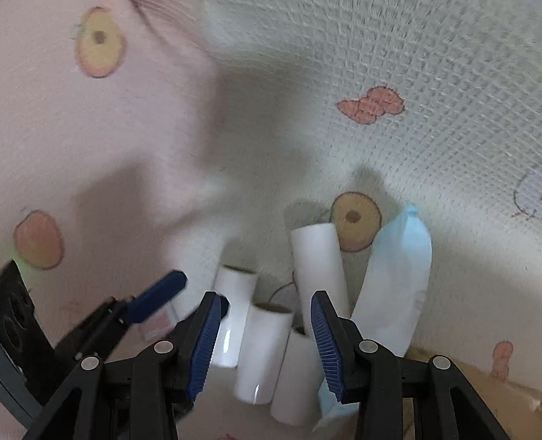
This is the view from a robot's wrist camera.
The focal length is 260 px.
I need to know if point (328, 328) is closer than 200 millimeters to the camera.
Yes
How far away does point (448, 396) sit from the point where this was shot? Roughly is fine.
About 50 millimeters
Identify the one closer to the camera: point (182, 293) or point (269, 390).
Point (269, 390)
